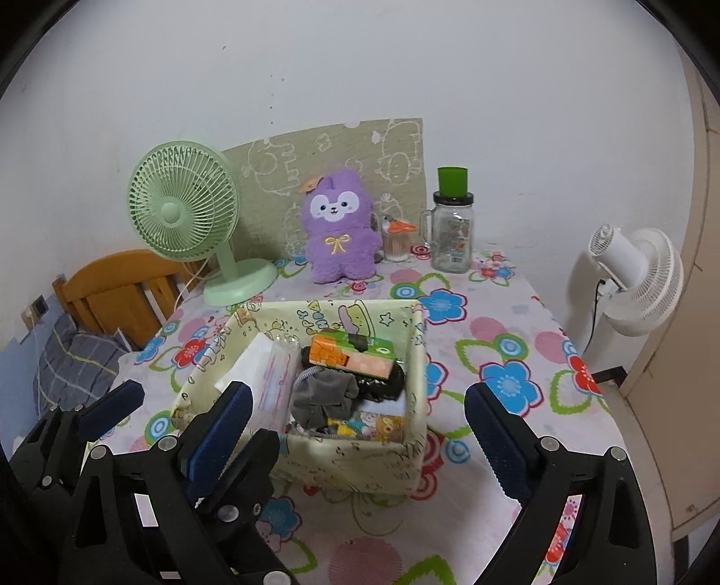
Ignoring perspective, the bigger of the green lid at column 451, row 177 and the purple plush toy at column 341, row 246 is the purple plush toy.
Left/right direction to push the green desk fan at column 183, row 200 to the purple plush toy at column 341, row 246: right.
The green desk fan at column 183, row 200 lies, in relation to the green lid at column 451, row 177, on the left side of it in the image.
